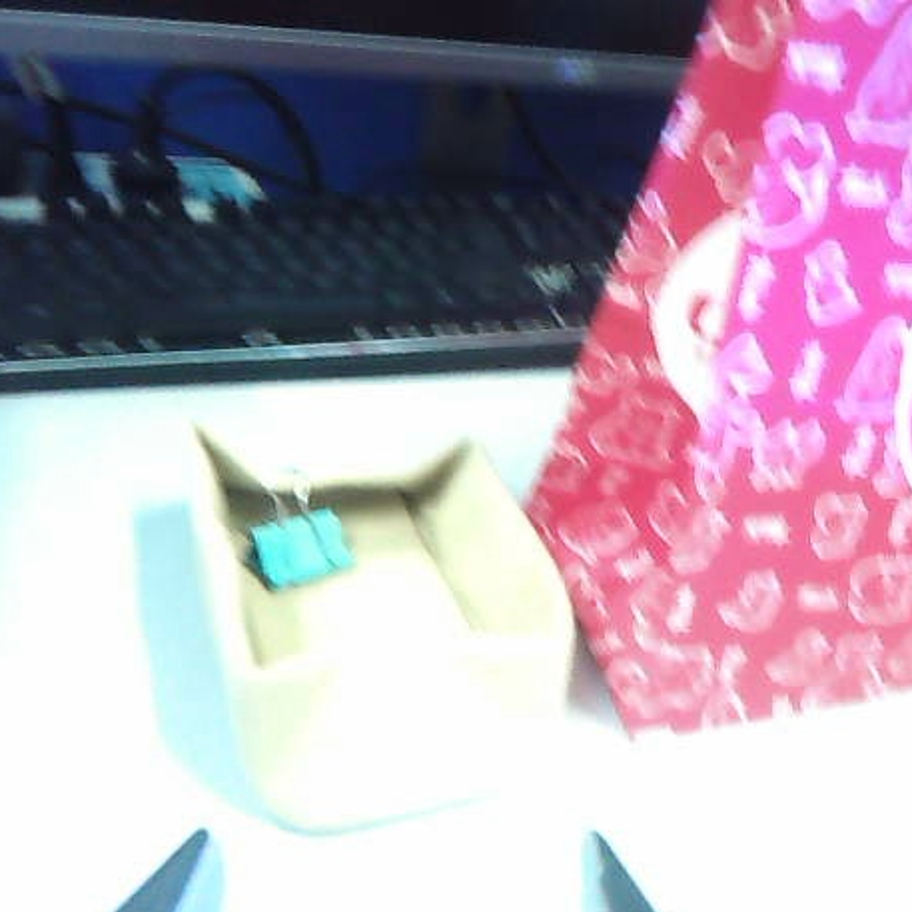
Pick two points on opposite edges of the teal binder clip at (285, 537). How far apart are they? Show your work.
Real size ≈ 3.3 cm
Opposite edges: (252, 550), (338, 518)
Apparent size = √((338 − 252)² + (550 − 518)²) = 92 px
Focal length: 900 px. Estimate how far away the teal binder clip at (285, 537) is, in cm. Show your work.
Depth = focal length × real size ÷ apparent size = 900 × 3.3 ÷ 92 = 32.3 cm
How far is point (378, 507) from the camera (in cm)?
35.4
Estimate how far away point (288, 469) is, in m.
0.33
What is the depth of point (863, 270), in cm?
22.6
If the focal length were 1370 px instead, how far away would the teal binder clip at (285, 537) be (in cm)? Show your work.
Depth = focal length × real size ÷ apparent size = 1370 × 3.3 ÷ 92 = 49.1 cm
